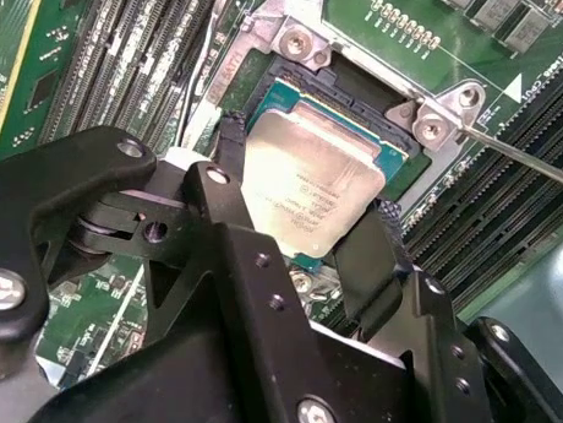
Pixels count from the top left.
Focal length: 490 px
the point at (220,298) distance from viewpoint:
78 mm
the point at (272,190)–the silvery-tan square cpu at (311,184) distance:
12 mm
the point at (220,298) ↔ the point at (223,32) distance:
84 mm
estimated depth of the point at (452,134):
144 mm
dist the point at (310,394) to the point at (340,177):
86 mm
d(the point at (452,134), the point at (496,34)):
28 mm
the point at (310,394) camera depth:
64 mm
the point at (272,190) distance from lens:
144 mm
